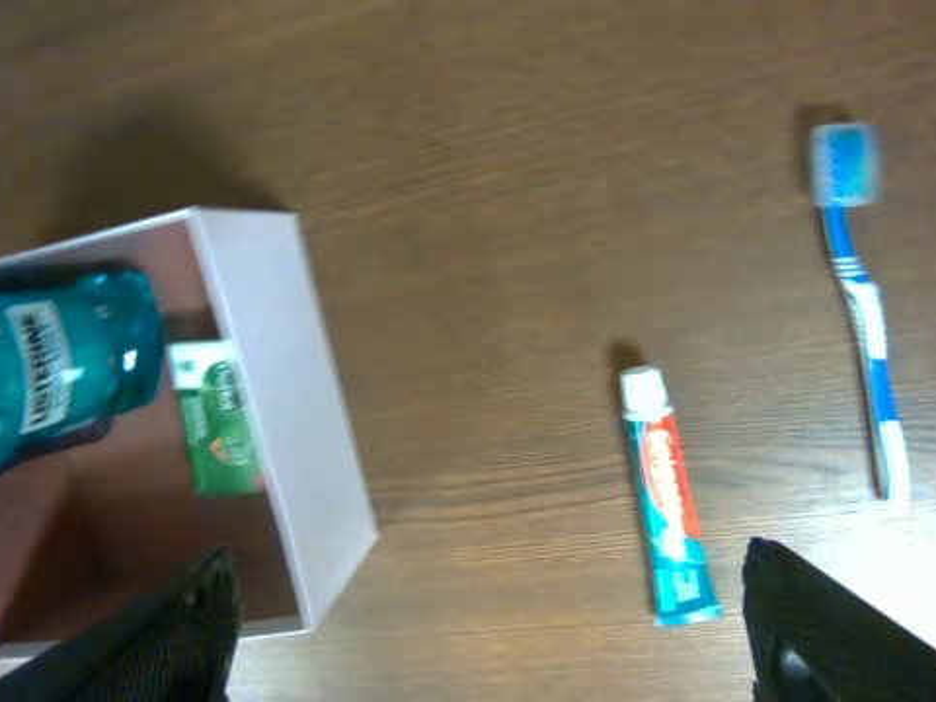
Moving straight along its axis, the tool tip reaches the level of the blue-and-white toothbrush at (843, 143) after 22 centimetres.
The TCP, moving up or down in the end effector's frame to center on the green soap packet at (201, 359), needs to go 7 centimetres down.
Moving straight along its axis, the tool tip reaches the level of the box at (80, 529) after 24 centimetres.
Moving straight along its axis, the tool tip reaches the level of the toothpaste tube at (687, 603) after 18 centimetres.
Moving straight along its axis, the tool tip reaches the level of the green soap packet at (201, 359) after 23 centimetres.
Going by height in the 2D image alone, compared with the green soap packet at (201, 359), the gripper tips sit lower.
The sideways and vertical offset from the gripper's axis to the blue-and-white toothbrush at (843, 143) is 16 centimetres right and 4 centimetres up.
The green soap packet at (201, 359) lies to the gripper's left.
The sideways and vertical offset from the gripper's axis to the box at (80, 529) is 25 centimetres left and 20 centimetres down.
